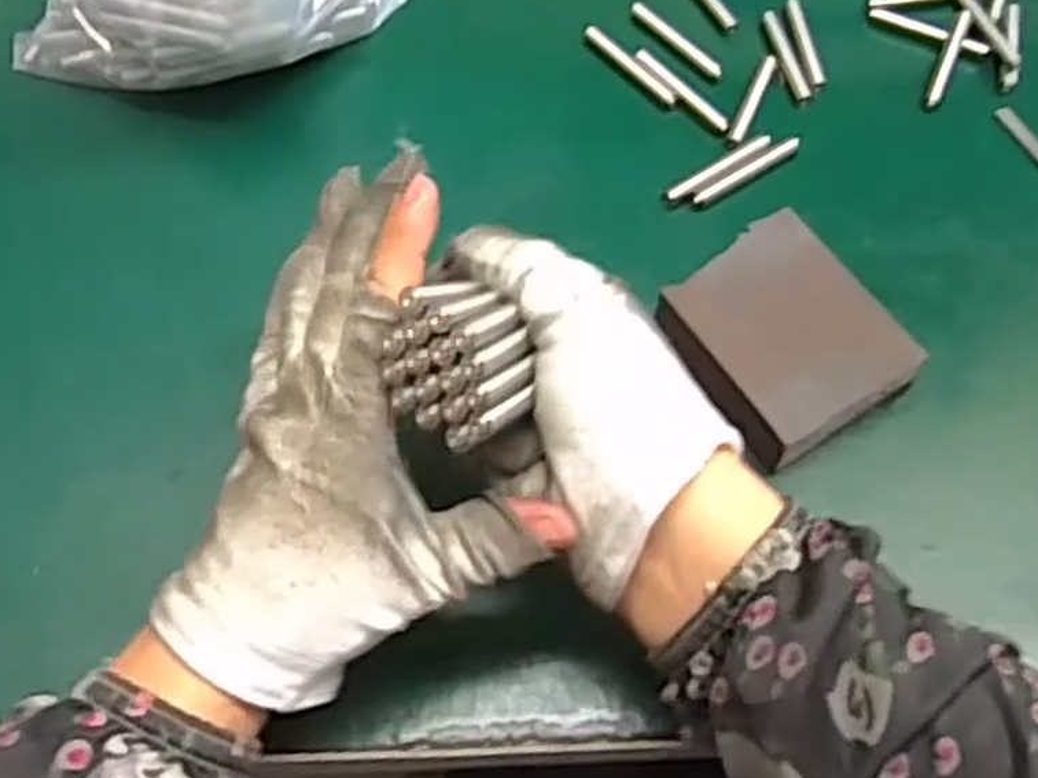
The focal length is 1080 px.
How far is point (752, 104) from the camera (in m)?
0.489
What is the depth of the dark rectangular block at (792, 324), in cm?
40.4
